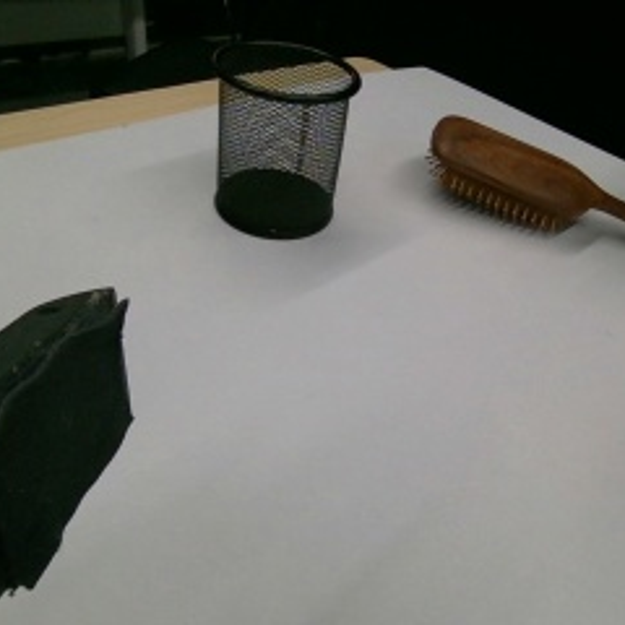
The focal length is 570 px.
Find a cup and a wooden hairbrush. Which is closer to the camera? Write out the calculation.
Cup: pixel (264, 175), depth ≈ 34.4 cm
Wooden hairbrush: pixel (522, 186), depth ≈ 41.6 cm
Compare the depths: 34.4 < 41.6
Answer: cup
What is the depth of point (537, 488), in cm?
26.5
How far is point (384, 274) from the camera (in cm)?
36.8
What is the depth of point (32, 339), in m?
0.07
